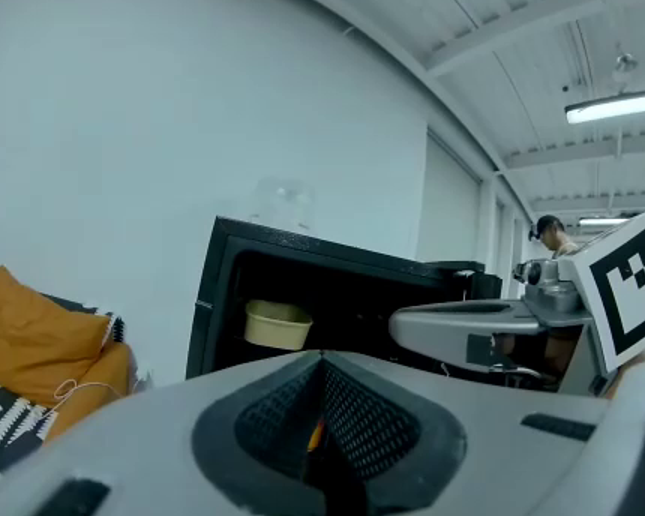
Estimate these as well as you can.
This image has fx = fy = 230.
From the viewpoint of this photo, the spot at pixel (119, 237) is 70.3 cm away.
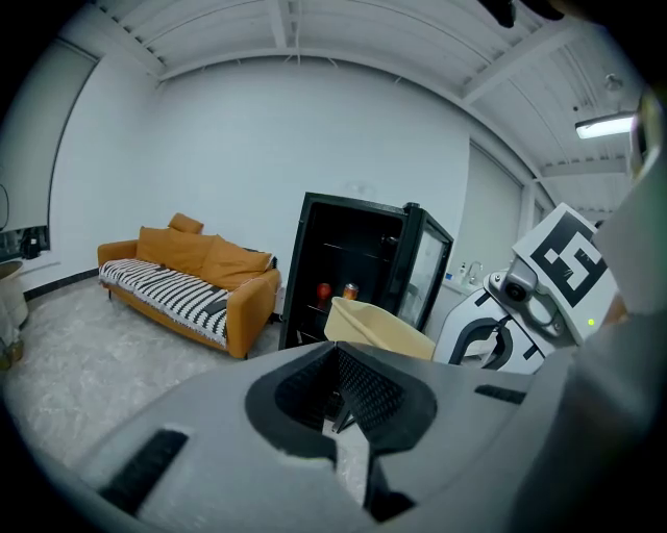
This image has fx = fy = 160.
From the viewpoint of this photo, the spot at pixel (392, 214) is 45.1 cm away.
